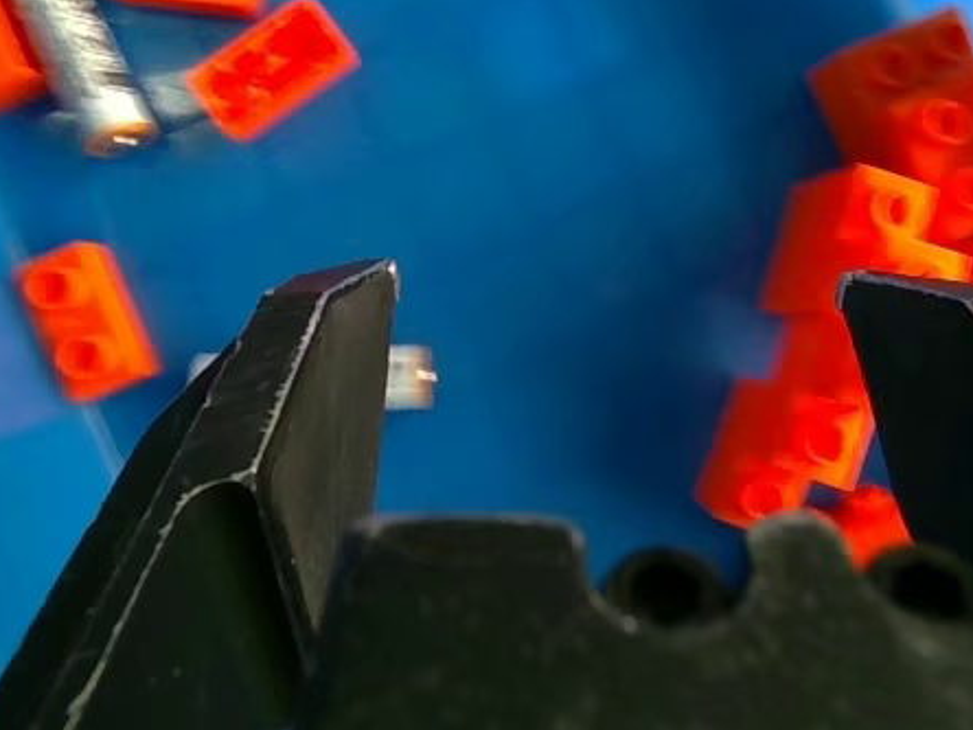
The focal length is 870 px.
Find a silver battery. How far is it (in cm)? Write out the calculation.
Position in the image: (86, 75)
Edges: (38, 53), (103, 21)
Size in the image = √((103 − 38)² + (53 − 21)²) = 72 px
True size ≈ 1.4 cm
Distance = focal length × true size ÷ size in the image = 870 × 1.4 ÷ 72 = 16.9 cm
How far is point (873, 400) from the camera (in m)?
0.101
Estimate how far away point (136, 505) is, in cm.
6.0
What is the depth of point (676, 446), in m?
0.189
